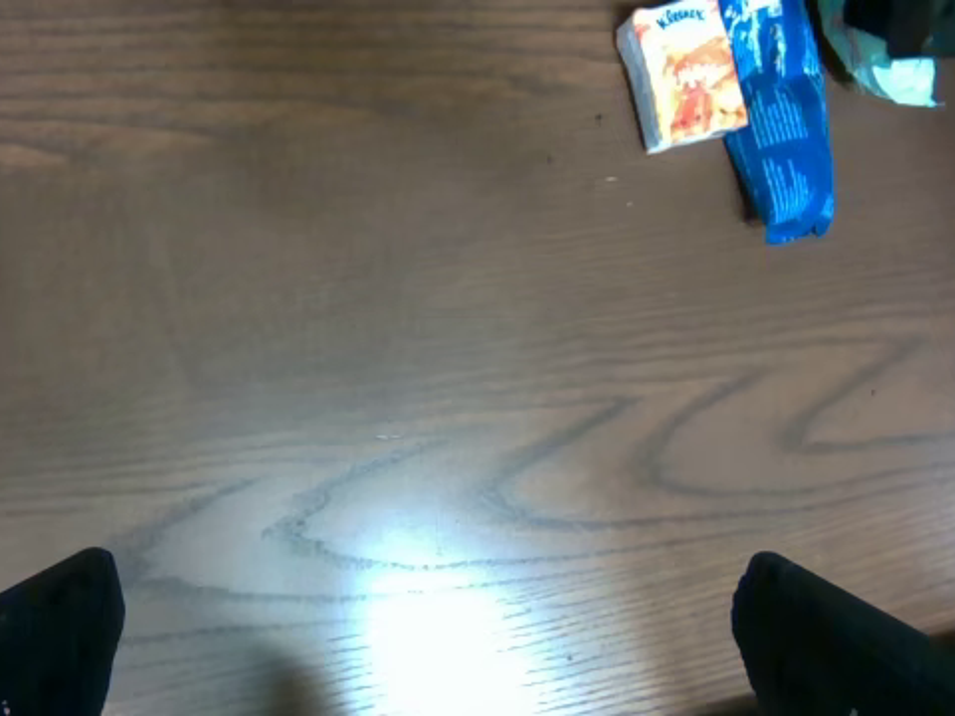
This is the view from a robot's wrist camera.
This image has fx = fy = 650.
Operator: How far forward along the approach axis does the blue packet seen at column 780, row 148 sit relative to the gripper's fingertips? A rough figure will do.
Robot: Roughly 31cm ahead of the tips.
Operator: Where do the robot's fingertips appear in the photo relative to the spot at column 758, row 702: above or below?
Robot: In the photo, the robot's fingertips are above the spot at column 758, row 702.
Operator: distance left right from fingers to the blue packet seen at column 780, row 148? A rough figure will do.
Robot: About 20cm right.
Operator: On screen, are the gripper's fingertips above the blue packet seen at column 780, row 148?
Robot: No.
